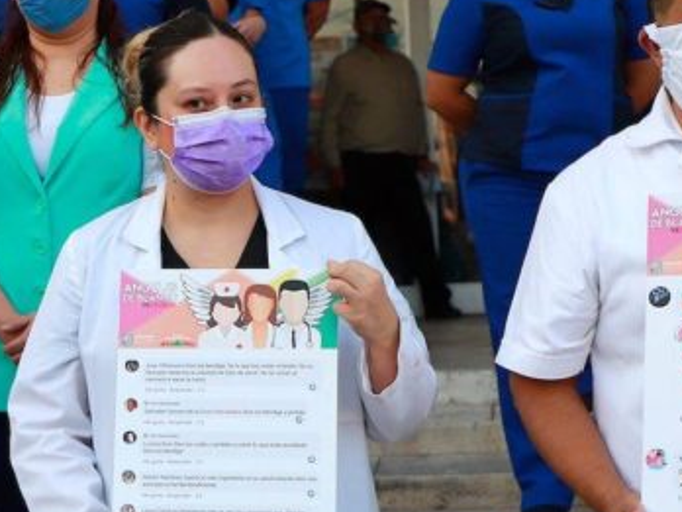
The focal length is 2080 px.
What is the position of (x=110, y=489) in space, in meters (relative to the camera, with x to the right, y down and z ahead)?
(-0.40, 0.41, 3.60)

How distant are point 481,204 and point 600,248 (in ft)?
10.6

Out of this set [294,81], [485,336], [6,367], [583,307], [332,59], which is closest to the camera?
[583,307]

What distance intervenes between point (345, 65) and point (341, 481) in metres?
8.73

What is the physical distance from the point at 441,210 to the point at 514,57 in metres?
6.00

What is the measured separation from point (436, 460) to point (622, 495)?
4.34m

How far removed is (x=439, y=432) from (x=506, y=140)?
5.37 ft

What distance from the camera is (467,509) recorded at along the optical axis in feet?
24.0

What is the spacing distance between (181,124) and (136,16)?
6.55 ft

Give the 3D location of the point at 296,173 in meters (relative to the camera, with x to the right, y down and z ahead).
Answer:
(-0.19, -0.35, 8.96)

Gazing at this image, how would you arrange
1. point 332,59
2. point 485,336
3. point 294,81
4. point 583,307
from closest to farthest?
point 583,307
point 294,81
point 485,336
point 332,59

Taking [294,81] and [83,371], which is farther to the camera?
[294,81]

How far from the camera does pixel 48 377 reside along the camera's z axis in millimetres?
3697

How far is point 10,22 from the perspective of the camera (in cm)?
474

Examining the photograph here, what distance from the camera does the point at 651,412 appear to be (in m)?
3.37

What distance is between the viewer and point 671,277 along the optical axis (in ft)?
11.0

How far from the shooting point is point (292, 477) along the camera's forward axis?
3.49 metres

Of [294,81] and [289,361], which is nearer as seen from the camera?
[289,361]

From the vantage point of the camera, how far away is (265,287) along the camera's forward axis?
3.49 metres

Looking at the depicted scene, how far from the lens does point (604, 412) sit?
3.54 m

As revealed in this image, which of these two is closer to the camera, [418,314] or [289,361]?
[289,361]

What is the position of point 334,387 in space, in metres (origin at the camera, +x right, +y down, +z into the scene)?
(-0.01, 0.22, 3.50)

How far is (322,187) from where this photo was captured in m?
12.6
